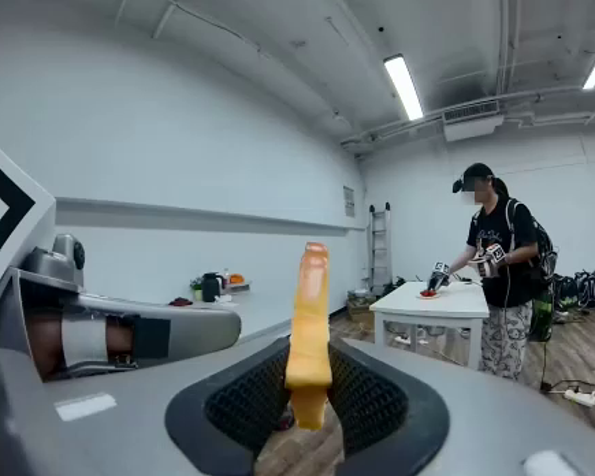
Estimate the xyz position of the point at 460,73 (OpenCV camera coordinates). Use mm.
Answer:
(2179, -2240, 1851)

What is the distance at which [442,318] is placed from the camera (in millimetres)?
803

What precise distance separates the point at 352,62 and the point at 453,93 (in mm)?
1771

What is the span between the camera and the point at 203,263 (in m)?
1.667

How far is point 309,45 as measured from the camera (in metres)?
1.719

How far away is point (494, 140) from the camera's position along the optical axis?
2.367m

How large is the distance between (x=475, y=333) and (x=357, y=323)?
82.65 inches

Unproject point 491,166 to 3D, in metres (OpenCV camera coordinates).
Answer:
(3.119, -1.148, 2.433)

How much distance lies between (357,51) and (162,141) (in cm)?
221.4

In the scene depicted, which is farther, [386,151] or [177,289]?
[386,151]

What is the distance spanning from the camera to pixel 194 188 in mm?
1519

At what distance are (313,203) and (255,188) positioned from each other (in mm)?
937

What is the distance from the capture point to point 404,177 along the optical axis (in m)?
3.411

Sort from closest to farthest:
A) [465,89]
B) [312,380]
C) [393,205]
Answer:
[312,380] < [465,89] < [393,205]

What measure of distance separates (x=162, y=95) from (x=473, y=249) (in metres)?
2.553

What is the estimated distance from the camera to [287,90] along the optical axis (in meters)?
2.218

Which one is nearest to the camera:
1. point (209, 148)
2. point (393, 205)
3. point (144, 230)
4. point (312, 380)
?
point (312, 380)

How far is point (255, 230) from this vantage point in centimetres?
211.3

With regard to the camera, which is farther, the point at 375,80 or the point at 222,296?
the point at 375,80

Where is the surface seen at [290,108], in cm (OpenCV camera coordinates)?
(-10.9, -172.6, 248.8)

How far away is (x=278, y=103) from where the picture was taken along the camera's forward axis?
2327 mm

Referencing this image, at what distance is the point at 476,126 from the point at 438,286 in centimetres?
298.5
